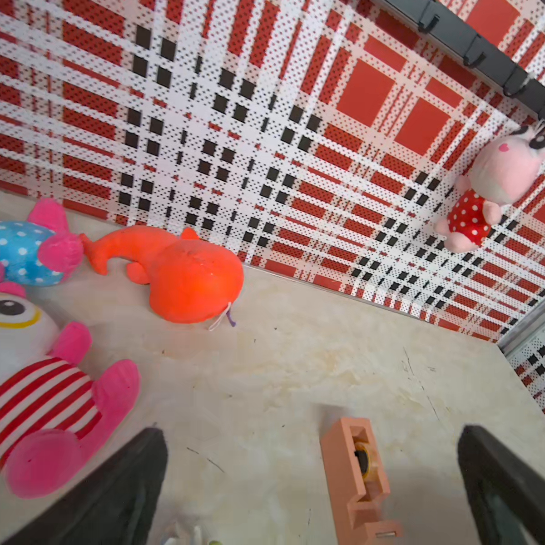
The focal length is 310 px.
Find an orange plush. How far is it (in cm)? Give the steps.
Position in the image: (192, 271)
Edges: (108, 234), (231, 304)
Apparent size = sqrt((231 - 108)^2 + (304 - 234)^2) = 142 px
Actual size: about 19.8 cm
Depth = focal length * actual size / apparent size = 310 * 19.8 / 142 = 43.2 cm
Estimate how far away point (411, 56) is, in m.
0.450
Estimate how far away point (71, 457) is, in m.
0.232
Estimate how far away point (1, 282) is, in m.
0.320
